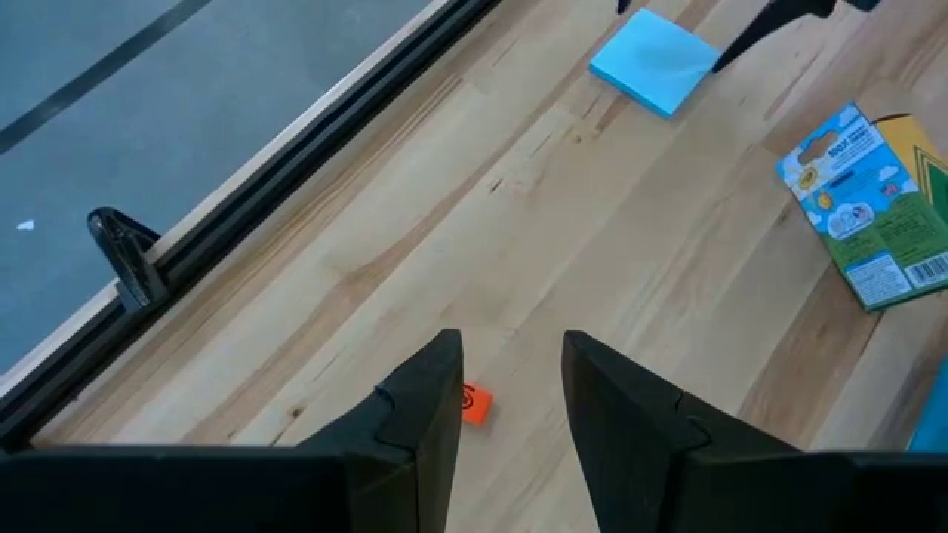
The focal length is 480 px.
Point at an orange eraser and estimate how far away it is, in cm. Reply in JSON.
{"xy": [479, 399], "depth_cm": 29.6}
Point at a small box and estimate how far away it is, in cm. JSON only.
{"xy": [870, 187], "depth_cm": 29.2}
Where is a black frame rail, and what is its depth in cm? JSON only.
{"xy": [61, 376], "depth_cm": 29.5}
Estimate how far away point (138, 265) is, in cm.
30.2
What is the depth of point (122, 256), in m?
0.296
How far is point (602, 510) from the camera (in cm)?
8.3
